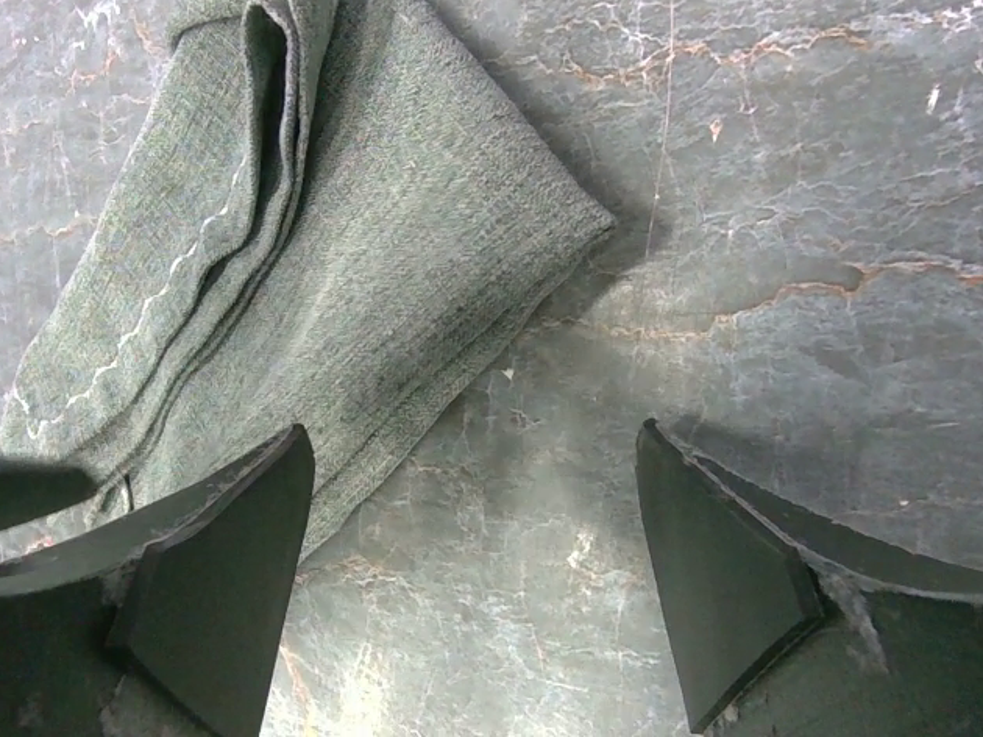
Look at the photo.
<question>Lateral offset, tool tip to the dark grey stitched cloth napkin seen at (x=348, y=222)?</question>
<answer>left by 3.7 centimetres</answer>
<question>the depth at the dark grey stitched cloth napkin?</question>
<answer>19.9 centimetres</answer>
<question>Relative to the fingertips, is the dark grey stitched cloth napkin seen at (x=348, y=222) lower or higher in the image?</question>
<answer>higher</answer>
